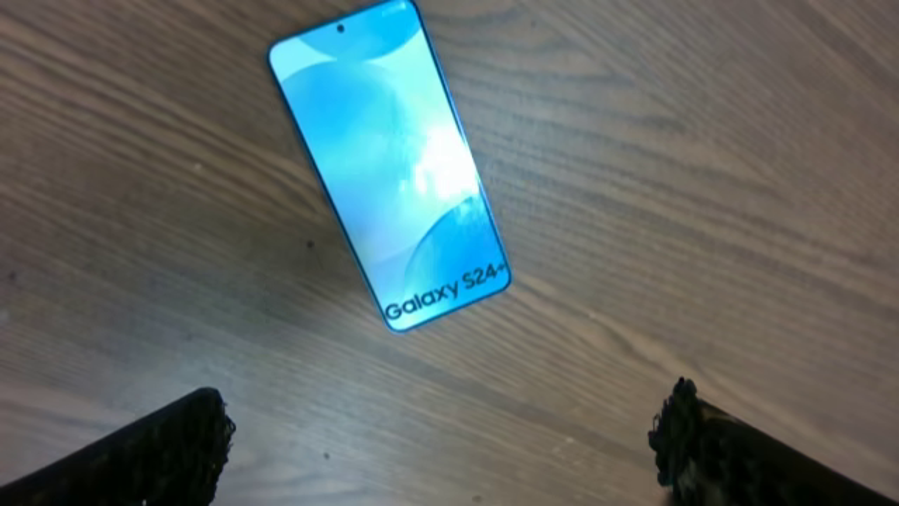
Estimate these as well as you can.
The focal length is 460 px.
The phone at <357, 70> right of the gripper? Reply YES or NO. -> NO
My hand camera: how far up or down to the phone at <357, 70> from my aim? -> 0.055 m up
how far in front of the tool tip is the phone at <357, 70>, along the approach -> 0.158 m
